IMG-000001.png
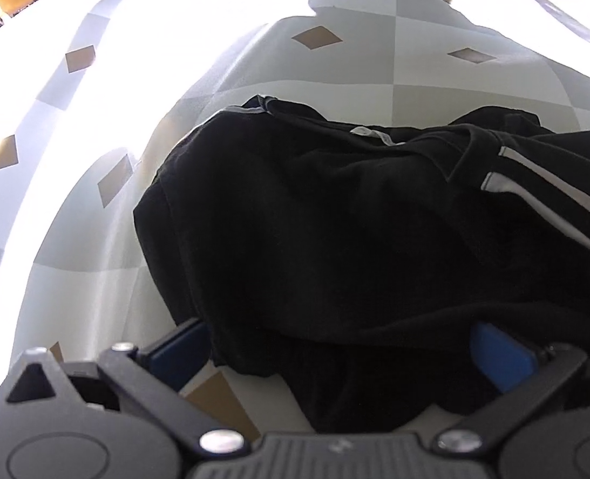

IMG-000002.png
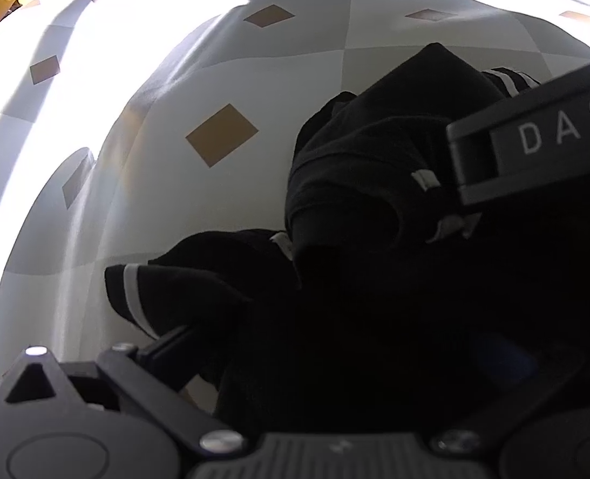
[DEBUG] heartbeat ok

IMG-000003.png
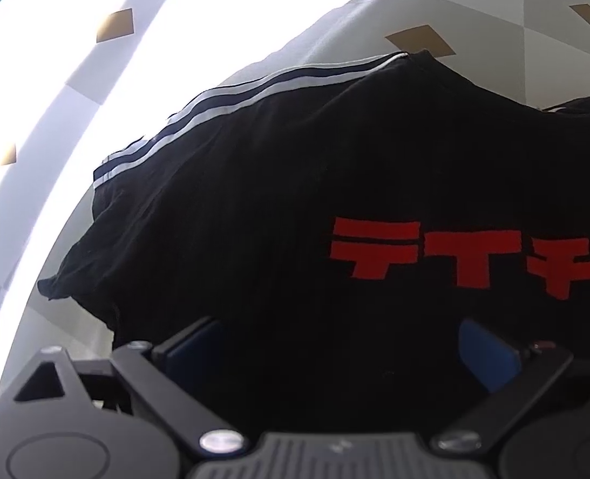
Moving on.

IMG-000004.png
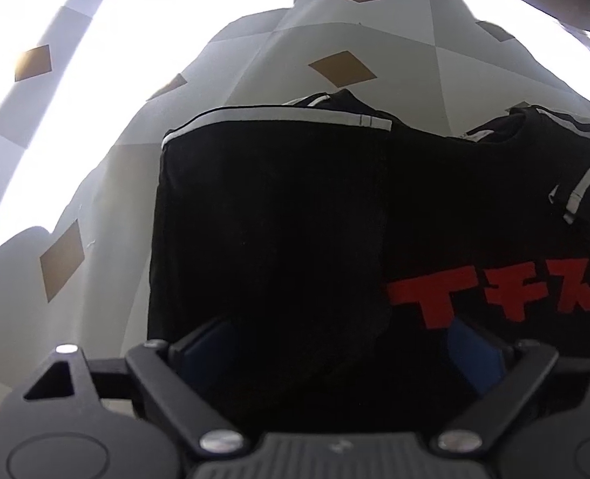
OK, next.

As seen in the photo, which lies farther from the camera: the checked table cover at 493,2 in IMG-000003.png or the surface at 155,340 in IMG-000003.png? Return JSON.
{"result": "checked table cover at 493,2 in IMG-000003.png"}
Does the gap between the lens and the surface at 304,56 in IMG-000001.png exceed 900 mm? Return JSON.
{"result": false}
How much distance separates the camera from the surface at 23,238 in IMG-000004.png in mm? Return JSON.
{"result_mm": 260}
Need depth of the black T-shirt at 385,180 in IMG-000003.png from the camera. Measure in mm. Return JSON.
{"result_mm": 196}
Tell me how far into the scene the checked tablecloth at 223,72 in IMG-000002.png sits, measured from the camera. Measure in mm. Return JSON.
{"result_mm": 324}
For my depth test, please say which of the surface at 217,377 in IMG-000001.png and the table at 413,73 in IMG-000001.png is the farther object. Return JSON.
{"result": "table at 413,73 in IMG-000001.png"}
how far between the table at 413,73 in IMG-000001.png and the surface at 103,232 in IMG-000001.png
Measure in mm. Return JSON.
{"result_mm": 315}
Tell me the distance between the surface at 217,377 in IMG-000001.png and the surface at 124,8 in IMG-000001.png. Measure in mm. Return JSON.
{"result_mm": 579}
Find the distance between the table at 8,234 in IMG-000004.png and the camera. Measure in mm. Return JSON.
{"result_mm": 259}
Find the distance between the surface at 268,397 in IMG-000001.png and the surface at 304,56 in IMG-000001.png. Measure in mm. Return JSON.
{"result_mm": 316}
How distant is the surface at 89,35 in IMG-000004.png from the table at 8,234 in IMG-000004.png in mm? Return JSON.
{"result_mm": 252}
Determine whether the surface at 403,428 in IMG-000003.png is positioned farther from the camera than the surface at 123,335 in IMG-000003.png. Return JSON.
{"result": false}
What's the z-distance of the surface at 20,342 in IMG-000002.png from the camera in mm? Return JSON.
{"result_mm": 271}
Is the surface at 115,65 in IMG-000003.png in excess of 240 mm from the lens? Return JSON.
{"result": true}
